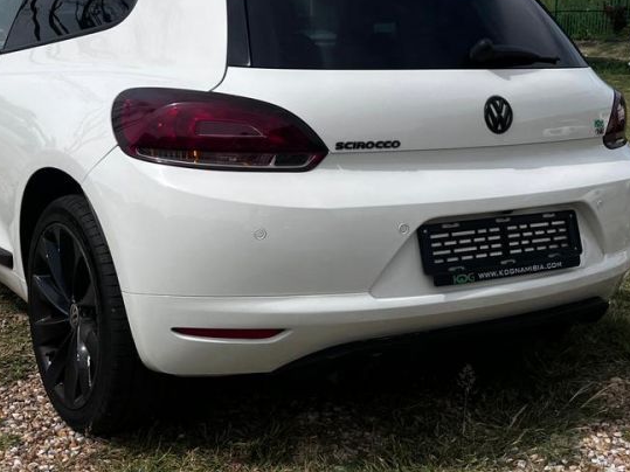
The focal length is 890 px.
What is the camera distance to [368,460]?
105 inches

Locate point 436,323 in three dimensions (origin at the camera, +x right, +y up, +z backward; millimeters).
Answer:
(342, -246, -2540)

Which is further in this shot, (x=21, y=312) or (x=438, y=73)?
(x=21, y=312)

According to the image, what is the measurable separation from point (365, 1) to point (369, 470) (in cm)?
136

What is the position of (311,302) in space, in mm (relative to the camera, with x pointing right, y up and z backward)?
(-10, -174, -2356)

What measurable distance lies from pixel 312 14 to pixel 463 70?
0.48 metres

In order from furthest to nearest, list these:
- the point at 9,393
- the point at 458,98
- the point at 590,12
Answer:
the point at 590,12 > the point at 9,393 > the point at 458,98

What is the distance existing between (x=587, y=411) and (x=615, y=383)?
0.28m

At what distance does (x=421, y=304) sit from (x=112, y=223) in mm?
877

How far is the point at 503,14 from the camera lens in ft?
9.65

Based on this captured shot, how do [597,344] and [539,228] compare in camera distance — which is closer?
[539,228]

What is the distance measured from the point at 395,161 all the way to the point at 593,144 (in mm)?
818

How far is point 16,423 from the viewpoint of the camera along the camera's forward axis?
2.89m

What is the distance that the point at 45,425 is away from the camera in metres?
2.88

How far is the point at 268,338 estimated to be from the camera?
7.82 feet

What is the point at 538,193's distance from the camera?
265 centimetres

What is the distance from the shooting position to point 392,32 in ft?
8.59

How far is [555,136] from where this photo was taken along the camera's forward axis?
2790 millimetres

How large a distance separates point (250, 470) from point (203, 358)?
0.43m

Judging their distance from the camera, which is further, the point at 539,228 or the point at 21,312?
the point at 21,312

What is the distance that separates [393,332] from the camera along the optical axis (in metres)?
2.49

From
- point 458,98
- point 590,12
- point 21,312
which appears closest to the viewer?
point 458,98

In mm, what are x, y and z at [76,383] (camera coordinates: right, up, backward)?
(-755, -469, -2791)
